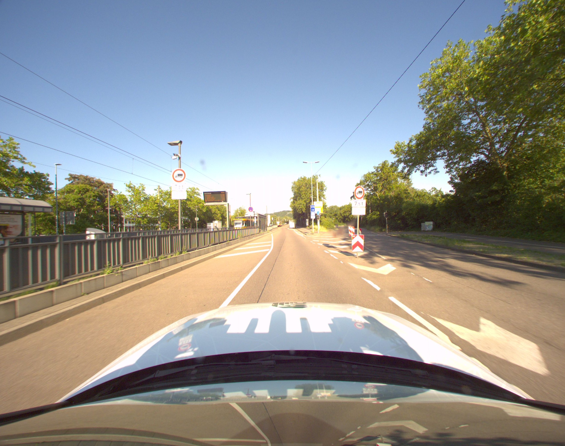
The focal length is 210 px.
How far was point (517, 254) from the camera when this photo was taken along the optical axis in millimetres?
8784

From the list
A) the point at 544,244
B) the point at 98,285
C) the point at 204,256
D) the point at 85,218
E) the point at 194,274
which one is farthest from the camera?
the point at 85,218

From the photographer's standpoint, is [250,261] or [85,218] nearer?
[250,261]

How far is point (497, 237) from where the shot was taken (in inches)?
641

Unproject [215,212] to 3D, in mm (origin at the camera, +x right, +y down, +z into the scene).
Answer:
(-25692, -3278, 76313)

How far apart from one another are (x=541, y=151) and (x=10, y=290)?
2424 centimetres

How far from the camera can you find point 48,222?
31991 mm

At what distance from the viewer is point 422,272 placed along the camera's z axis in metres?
6.74

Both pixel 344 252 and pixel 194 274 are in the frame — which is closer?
pixel 194 274

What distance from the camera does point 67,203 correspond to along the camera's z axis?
34982mm

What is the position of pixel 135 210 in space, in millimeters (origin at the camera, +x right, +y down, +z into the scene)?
(-29172, -2135, 40718)

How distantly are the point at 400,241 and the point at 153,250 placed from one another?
61.5 ft

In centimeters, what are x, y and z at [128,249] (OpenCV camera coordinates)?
(-430, 76, 575)

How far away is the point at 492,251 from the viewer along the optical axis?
975 cm

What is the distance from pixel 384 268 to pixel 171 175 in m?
9.06

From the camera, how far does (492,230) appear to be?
61.1 feet

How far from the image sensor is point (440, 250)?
40.1 feet

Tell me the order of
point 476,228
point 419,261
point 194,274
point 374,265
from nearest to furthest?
point 194,274
point 374,265
point 419,261
point 476,228

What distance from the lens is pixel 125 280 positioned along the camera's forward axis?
5410mm

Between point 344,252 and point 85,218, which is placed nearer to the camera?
point 344,252

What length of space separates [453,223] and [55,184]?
161 feet

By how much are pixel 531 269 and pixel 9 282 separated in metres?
12.9

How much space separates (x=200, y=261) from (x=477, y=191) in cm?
2223
